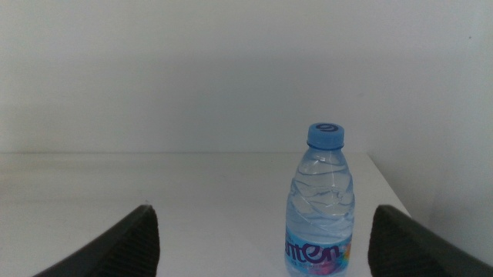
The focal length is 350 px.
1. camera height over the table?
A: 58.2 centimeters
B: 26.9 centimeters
B
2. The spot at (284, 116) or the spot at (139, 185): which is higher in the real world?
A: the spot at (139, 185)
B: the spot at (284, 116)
B
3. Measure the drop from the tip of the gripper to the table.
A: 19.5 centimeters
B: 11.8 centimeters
A
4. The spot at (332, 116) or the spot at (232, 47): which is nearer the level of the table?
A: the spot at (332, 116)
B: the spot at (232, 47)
A
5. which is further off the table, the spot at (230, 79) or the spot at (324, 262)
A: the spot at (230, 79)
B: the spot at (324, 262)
A
